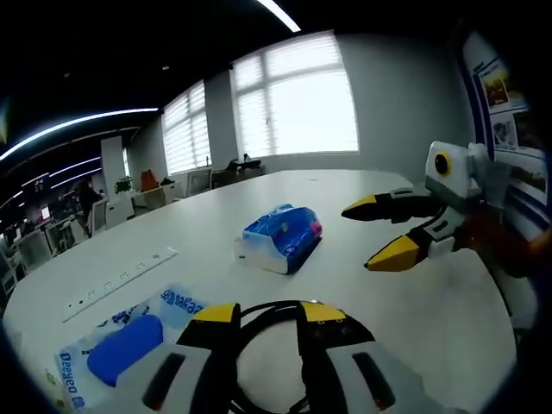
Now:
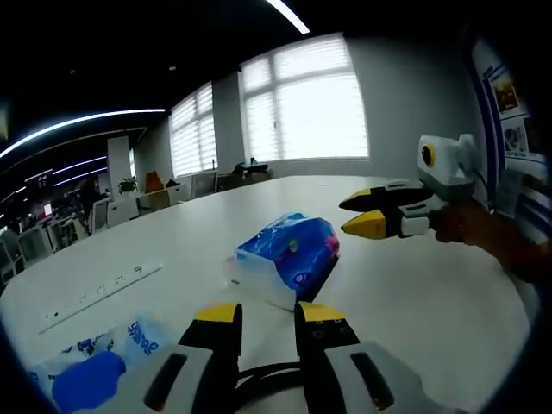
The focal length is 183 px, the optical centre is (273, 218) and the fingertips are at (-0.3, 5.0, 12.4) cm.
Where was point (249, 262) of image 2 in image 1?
[252, 240]
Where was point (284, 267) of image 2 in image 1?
[278, 241]
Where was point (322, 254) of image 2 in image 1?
[307, 234]
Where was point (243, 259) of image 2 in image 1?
[247, 238]
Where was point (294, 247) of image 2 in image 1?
[285, 228]
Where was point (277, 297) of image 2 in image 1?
[273, 264]
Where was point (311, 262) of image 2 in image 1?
[299, 239]
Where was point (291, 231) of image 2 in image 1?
[283, 217]
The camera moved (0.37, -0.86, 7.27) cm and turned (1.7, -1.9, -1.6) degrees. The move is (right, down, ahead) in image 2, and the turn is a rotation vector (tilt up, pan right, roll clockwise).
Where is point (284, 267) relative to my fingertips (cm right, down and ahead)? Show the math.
In image 1: (278, 241)
Lens distortion: small
Without the rotation = (278, 241) rotated by (-1.7, 1.9, 1.6) degrees = (283, 247)
Shift in y = 247 − 267 = -20 px
Pixels from centre = 247 − 218 = 29 px
Depth = (focal length × move down − pixels from centre × move ahead) ÷ shift = (183 × (-0.86) − 29 × 7.27) ÷ (-20) = (-157.38 − 210.83) ÷ (-20) = -368.21 ÷ (-20) = 18.4 cm
Right of the camera = (x − centre x) × depth ÷ focal length = (284 − 273) × 18.4 ÷ 183 = 1.1 cm
Down from the camera = (y − centre y) × depth ÷ focal length = (267 − 218) × 18.4 ÷ 183 = 4.9 cm
Offset = (right, down, depth) − fingertips = (1.1, 4.9, 18.4) − (-0.3, 5.0, 12.4) = (1.4, -0.1, 6.0) cm
Would closing now pinch that exact spot? no
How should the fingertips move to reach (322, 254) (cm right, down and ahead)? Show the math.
In image 1: (307, 234)
Lens distortion: too large to triangulate
Depth ≈ 21.5 cm
Right of the camera ≈ 5.9 cm
Down from the camera ≈ 4.4 cm
Offset = (right, down, depth) − fingertips = (5.9, 4.4, 21.5) − (-0.3, 5.0, 12.4) = (6.2, -0.6, 9.1) cm
Would closing now pinch that exact spot? no
